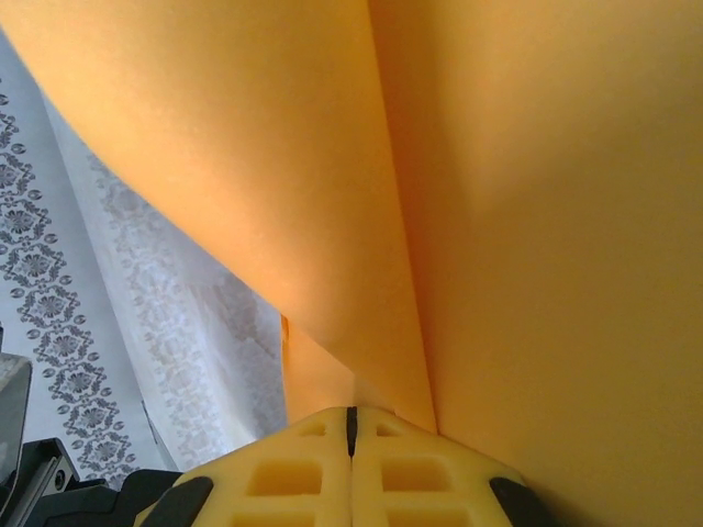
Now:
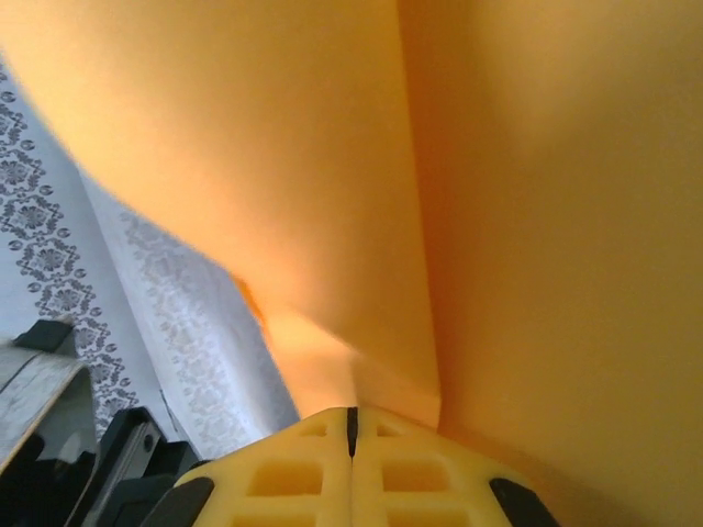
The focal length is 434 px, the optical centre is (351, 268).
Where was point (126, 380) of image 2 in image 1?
[108, 390]
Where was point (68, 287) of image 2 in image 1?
[53, 293]
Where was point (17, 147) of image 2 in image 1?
[7, 150]
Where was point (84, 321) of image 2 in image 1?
[66, 328]
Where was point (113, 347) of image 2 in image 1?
[95, 356]
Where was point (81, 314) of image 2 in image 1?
[65, 321]
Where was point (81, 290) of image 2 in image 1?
[66, 297]
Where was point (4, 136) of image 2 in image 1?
out of view
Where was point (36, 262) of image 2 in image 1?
[21, 268]
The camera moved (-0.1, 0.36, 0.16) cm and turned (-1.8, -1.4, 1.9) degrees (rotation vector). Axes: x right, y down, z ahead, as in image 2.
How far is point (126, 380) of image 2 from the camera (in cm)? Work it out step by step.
Same point in image 1: (108, 390)
Lens distortion: small
Without the rotation = (108, 390) rotated by (1.8, 1.4, -1.9) degrees = (128, 382)
Parallax in x = 128 - 126 = 2 px, too small to triangulate
Estimated depth ≈ 64.8 cm
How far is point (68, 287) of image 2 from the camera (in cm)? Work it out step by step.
Same point in image 1: (53, 293)
Lens distortion: small
Without the rotation = (53, 293) rotated by (1.8, 1.4, -1.9) degrees = (70, 289)
Parallax in x = 70 - 68 = 2 px, too small to triangulate
Estimated depth ≈ 59.2 cm
